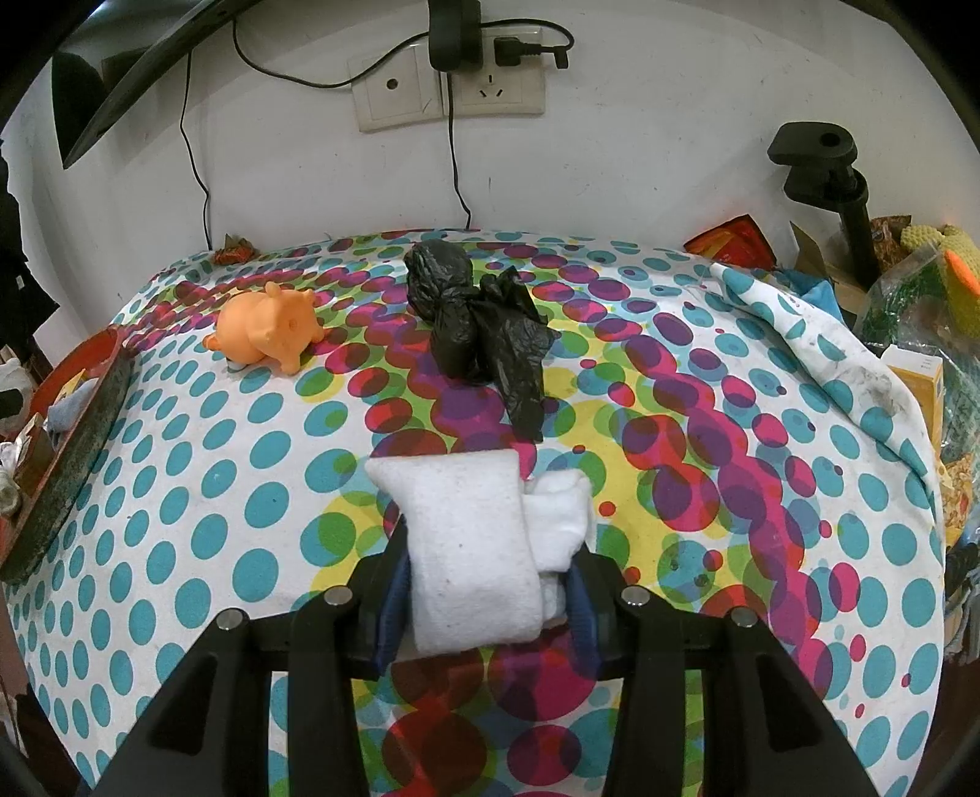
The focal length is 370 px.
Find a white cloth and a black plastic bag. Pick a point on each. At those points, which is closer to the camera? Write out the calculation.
White cloth: at (491, 541), depth ≈ 8.5 cm
Black plastic bag: at (488, 330), depth ≈ 16.2 cm
Compare the depths: 8.5 < 16.2
Closer to the camera: white cloth
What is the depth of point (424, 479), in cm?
9.6
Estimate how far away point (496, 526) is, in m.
0.087
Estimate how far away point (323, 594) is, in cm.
7.1
